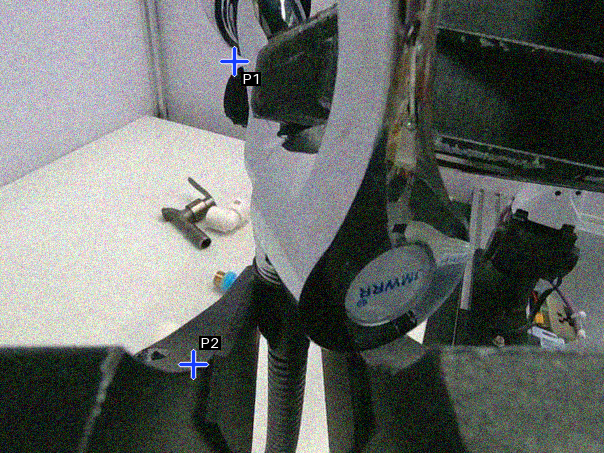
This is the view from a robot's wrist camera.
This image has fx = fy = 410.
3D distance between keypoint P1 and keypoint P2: 877 millimeters.
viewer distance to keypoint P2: 66 millimeters.
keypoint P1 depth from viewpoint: 854 millimeters.
